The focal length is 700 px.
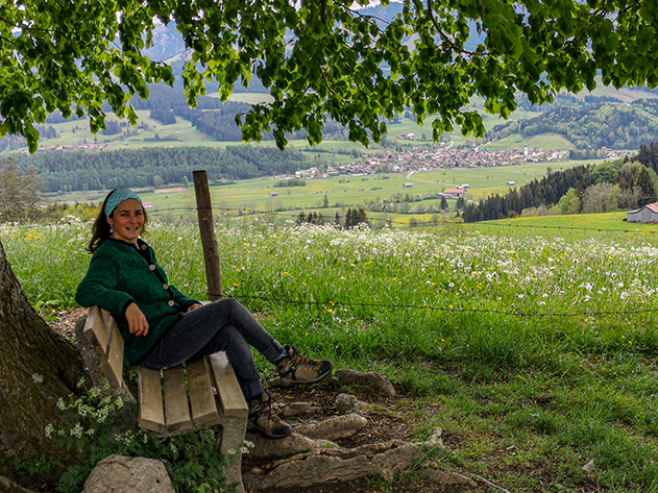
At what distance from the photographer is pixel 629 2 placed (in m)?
4.93

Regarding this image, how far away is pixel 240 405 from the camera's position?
4043 mm

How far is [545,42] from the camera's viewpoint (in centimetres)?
530

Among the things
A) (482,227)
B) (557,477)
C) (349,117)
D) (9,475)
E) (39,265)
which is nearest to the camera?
(9,475)

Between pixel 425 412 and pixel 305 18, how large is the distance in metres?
3.36

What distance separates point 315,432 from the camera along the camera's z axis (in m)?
5.23

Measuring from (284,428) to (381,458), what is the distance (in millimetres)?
668

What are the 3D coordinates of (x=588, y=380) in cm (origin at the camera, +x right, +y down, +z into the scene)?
(242, 125, 640)

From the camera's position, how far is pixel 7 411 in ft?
13.2

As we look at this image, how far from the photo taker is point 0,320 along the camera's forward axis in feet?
13.7

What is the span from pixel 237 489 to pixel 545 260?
7.42 meters

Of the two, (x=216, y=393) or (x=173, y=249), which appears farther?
(x=173, y=249)

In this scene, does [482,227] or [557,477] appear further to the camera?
[482,227]

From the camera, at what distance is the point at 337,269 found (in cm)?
960

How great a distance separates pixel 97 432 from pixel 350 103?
3.62 metres

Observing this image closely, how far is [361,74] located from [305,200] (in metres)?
67.0

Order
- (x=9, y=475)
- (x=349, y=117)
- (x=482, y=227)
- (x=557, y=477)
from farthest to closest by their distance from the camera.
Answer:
(x=482, y=227) > (x=349, y=117) > (x=557, y=477) > (x=9, y=475)

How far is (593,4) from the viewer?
4.70 m

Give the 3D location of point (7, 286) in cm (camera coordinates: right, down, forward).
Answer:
(-186, 22, 429)

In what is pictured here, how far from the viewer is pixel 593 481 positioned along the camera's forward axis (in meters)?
4.75

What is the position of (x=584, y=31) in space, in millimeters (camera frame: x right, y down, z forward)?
(1749, -1470, 4543)

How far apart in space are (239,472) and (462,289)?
16.7 ft
